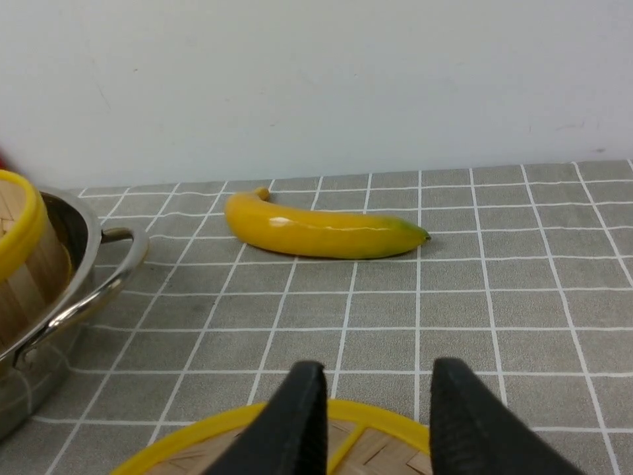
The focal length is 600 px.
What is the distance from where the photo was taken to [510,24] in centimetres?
48.2

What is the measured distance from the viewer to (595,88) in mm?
499

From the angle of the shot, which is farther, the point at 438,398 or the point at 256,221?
the point at 256,221

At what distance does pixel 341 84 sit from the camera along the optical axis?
0.530 metres

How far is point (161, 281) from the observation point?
464 millimetres

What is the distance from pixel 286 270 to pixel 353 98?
0.595ft

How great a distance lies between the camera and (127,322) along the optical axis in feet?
1.404

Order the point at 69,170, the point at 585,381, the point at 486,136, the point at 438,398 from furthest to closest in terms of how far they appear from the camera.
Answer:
1. the point at 69,170
2. the point at 486,136
3. the point at 585,381
4. the point at 438,398

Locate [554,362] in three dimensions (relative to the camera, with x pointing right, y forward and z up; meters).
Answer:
(0.134, 0.329, -0.071)

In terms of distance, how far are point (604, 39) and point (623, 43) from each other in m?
0.016

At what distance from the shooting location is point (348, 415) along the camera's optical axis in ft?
1.000

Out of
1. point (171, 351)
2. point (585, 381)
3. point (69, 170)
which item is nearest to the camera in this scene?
point (585, 381)

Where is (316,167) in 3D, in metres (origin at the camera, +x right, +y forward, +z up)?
(0.000, 0.581, 0.067)

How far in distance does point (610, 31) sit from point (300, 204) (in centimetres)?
29.3

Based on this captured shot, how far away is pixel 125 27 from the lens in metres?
0.531

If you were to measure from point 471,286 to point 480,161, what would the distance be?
191 millimetres

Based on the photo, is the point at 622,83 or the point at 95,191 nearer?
the point at 622,83

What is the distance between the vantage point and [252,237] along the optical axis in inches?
18.50

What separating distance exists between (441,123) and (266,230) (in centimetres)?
19.7

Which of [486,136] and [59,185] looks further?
[59,185]

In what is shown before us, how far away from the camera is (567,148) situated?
1.749 ft

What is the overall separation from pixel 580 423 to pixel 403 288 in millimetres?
149

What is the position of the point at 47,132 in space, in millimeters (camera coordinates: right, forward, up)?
(-260, 603, 102)
